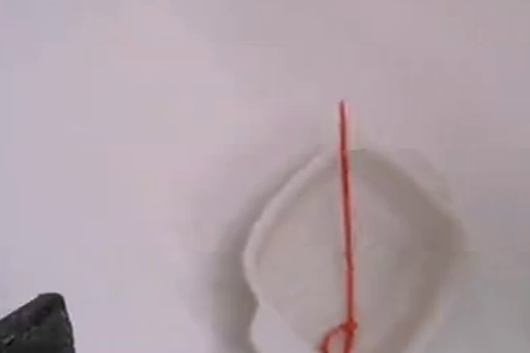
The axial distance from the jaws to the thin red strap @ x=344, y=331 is 25.5 cm.
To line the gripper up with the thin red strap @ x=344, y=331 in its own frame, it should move 1.4 cm right and 27.3 cm down.
